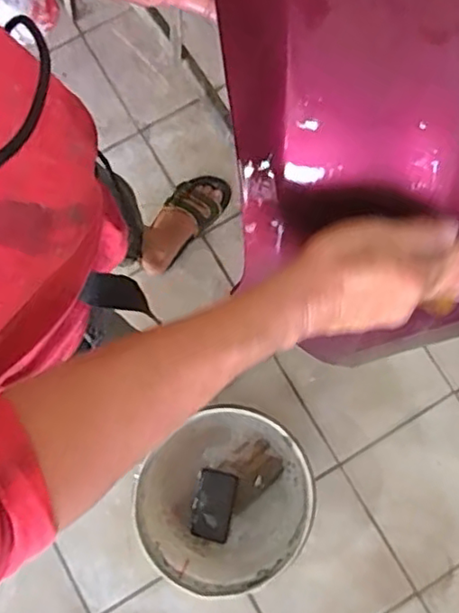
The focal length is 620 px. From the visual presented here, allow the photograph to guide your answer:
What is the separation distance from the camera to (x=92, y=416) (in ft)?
1.19

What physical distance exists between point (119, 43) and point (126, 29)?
0.130ft

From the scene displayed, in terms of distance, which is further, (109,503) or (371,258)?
(109,503)

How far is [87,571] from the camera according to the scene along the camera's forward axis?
129.4 cm

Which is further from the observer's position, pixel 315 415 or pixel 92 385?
pixel 315 415

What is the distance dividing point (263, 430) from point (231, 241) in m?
0.45

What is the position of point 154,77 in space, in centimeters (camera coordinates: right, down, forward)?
(-17.6, -55.5, 149.3)

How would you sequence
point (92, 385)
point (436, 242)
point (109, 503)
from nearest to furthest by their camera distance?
point (92, 385) < point (436, 242) < point (109, 503)

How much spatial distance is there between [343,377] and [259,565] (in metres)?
0.43

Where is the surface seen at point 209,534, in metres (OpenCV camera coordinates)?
(-0.032, 0.414, 1.153)

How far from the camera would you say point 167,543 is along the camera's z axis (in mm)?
1112

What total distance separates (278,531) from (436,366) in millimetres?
491

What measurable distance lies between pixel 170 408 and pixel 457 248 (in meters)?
0.24

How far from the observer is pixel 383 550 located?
1272mm

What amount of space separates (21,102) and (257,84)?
153 millimetres

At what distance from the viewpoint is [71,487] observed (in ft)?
1.15

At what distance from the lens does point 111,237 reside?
55.4cm

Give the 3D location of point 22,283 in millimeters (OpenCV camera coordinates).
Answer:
(-120, -14, 374)

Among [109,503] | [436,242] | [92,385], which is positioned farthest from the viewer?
[109,503]

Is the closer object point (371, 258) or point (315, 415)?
point (371, 258)

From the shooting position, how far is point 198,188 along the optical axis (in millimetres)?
1382

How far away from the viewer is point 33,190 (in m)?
0.36

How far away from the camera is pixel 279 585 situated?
50.20 inches
